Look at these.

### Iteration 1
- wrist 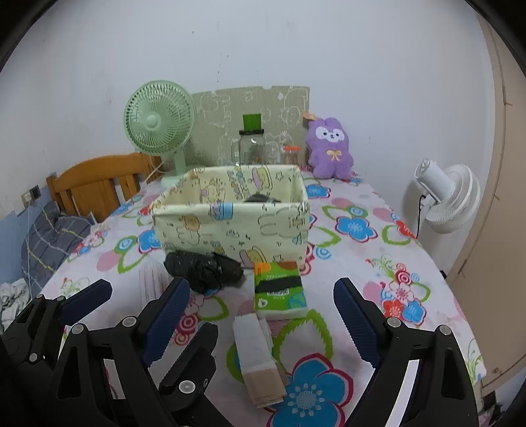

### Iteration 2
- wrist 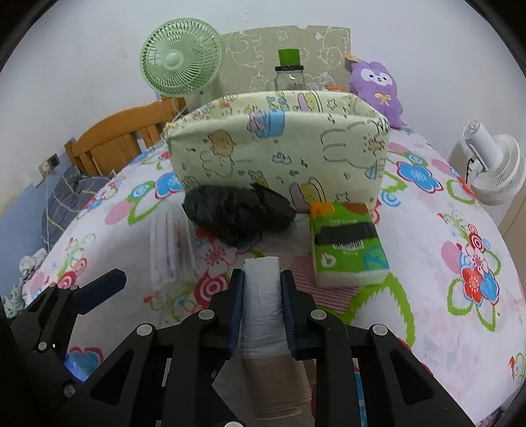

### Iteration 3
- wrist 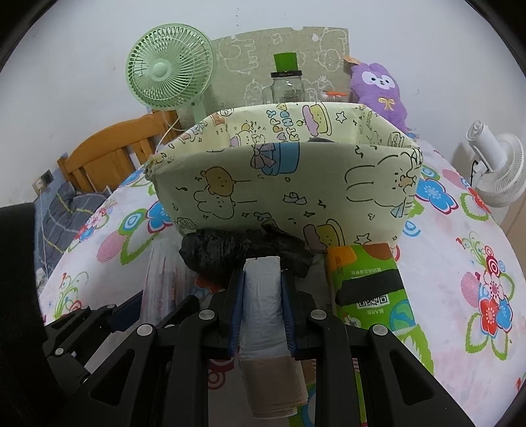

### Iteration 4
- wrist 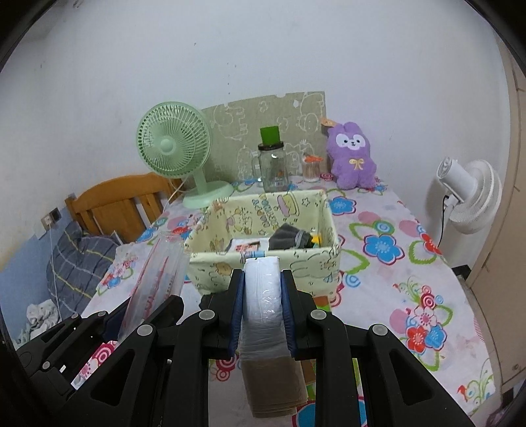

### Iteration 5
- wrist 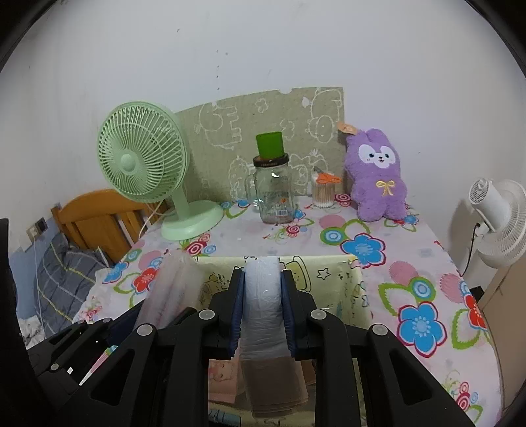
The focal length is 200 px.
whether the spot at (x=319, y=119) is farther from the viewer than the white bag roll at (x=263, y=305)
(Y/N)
Y.

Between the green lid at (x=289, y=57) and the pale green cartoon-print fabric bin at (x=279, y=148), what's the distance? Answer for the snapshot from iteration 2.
About 15.5 inches apart.

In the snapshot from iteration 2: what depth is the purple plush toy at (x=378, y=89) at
Approximately 13.9 inches.

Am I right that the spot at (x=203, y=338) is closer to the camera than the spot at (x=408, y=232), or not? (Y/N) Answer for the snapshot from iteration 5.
Y.

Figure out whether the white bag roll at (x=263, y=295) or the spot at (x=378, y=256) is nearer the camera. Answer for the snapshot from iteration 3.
The white bag roll at (x=263, y=295) is nearer the lens.

